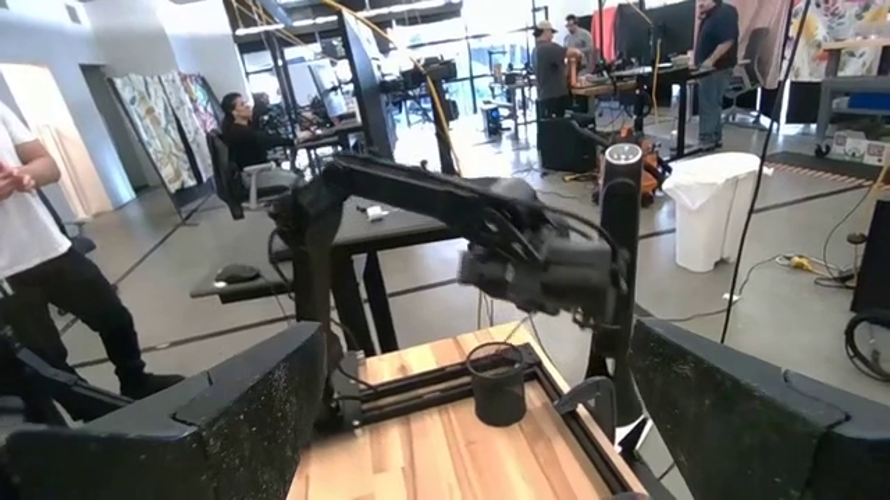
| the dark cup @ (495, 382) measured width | 79 mm |
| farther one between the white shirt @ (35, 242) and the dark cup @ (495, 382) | The white shirt |
